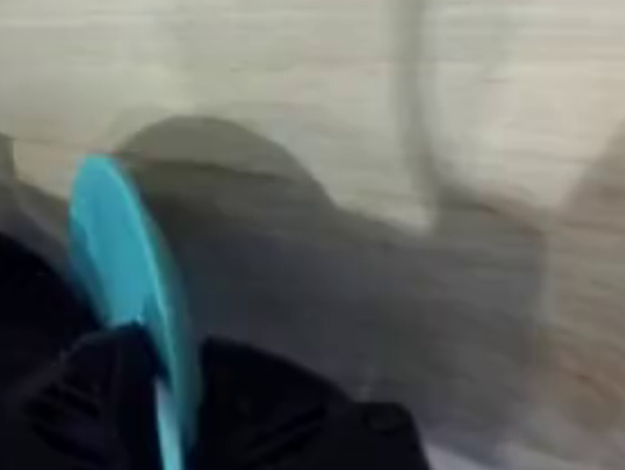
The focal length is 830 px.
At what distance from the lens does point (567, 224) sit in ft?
0.601

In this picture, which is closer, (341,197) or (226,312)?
(341,197)

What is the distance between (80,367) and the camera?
0.157 metres

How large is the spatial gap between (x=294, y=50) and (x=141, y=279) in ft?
0.211

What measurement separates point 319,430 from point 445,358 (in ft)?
0.226

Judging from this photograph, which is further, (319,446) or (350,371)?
(350,371)

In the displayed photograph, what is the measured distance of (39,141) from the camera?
249mm

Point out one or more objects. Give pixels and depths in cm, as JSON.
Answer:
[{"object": "plate", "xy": [116, 245], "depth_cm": 20.4}]

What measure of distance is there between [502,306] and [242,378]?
0.215 ft

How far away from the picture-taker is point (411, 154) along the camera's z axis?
19.4 centimetres

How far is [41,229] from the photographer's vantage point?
0.860ft

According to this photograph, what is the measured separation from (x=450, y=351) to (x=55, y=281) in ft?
0.403

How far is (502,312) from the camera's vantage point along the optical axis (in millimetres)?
197

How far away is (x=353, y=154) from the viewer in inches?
7.90

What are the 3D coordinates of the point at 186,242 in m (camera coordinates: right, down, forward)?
(-0.036, 0.002, 0.235)

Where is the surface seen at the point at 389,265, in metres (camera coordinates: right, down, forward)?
(0.018, 0.008, 0.206)

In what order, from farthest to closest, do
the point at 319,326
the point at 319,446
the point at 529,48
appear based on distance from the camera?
the point at 319,326, the point at 529,48, the point at 319,446

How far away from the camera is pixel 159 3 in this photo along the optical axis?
0.694 ft
